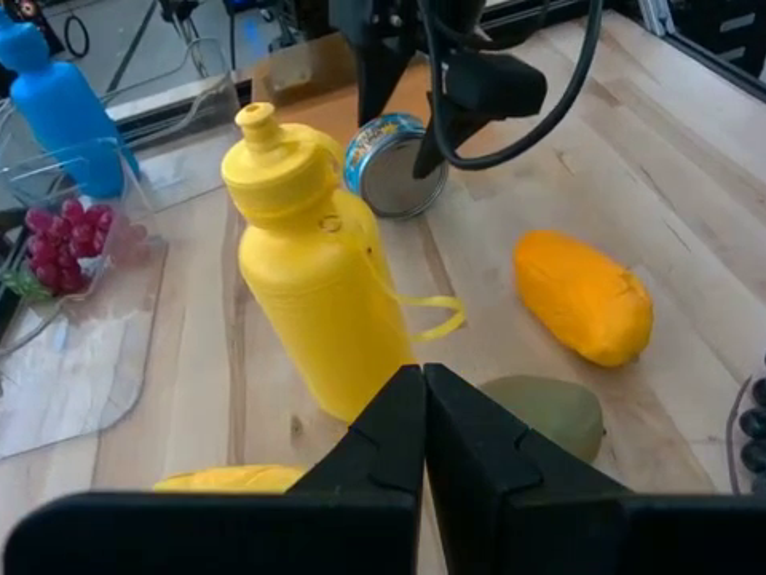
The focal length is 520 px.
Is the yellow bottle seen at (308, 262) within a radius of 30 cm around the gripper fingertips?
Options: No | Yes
Yes
